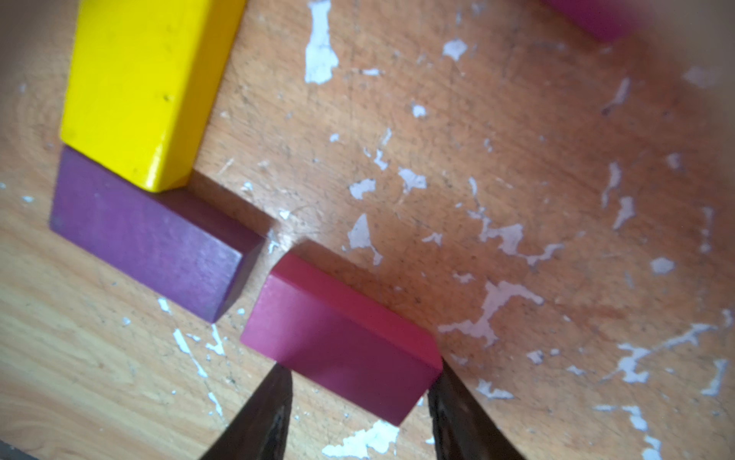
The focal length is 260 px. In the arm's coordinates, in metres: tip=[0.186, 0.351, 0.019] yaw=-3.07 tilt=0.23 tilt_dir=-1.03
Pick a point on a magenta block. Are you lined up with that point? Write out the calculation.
Magenta block: pixel (341, 338)
Where the gripper would land: (362, 373)
Gap right in the picture: about -0.006 m
Gap up in the picture: about 0.020 m
Picture right, in the arm's axes = (cos(yaw), sin(yaw)) = (cos(-3.07), sin(-3.07)) = (-0.997, -0.072)
Picture up, in the arm's axes = (-sin(yaw), cos(yaw)) = (0.072, -0.997)
Move = gap right * picture right + gap up * picture up = -0.006 * (-0.997, -0.072) + 0.020 * (0.072, -0.997) = (0.007, -0.020) m
Goal = tip + move = (0.186, 0.351) + (0.007, -0.020) = (0.193, 0.331) m
Distance to move = sqrt(0.007^2 + (-0.020)^2) = 0.021 m
Lined up (within 0.02 m)? 0.021 >= 0.02, so no
